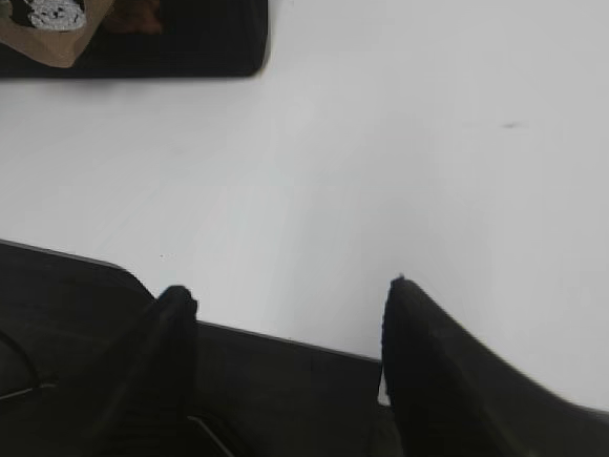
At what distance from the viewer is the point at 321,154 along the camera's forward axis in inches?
14.27

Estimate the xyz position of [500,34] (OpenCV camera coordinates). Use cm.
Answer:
(14.5, -14.4, 38.5)

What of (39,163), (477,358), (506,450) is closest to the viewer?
(506,450)

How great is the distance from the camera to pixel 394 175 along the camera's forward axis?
1.170 feet

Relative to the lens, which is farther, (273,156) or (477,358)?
(273,156)

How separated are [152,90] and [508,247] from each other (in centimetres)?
27.4

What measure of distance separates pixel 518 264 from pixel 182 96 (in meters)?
0.261

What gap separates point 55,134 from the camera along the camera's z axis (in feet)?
1.217

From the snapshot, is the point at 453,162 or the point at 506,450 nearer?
the point at 506,450

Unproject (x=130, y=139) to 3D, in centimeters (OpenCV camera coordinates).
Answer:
(-12.5, -6.4, 36.9)

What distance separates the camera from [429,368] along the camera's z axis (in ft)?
0.300

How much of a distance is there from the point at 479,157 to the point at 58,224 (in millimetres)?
293

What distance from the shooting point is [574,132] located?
1.188 feet

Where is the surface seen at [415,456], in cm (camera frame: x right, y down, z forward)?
(2.1, 4.4, 10.2)

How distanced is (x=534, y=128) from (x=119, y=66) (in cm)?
29.6

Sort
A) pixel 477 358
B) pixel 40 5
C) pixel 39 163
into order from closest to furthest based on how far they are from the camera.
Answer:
1. pixel 477 358
2. pixel 40 5
3. pixel 39 163

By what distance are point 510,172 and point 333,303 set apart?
0.151 m

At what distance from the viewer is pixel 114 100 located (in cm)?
37.8

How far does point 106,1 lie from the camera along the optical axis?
303 mm

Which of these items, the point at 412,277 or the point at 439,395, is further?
the point at 412,277

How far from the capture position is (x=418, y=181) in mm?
355

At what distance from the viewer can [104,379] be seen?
0.260ft

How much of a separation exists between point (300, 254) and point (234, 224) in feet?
0.164
